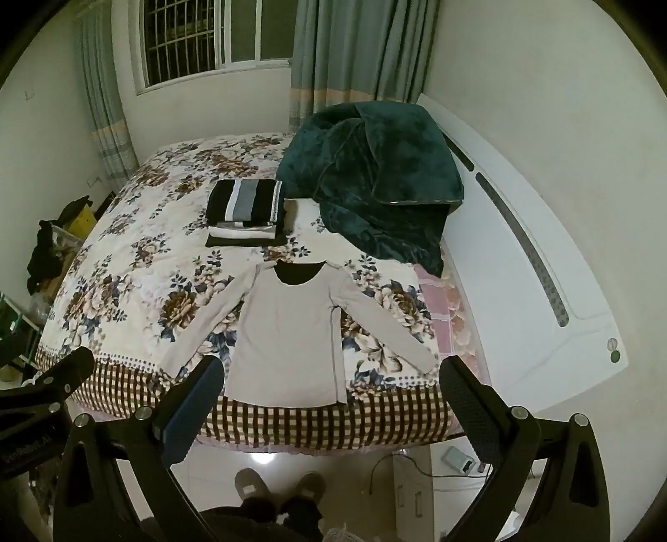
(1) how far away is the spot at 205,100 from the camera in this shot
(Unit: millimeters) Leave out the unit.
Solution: 1474
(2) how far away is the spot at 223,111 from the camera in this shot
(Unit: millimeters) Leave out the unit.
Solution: 1581
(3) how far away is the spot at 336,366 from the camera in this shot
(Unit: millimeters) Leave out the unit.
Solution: 465
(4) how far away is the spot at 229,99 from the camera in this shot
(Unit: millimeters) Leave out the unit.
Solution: 1520
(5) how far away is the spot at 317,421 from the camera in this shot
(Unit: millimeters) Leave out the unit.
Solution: 392
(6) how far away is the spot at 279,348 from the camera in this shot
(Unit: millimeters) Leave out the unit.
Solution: 477
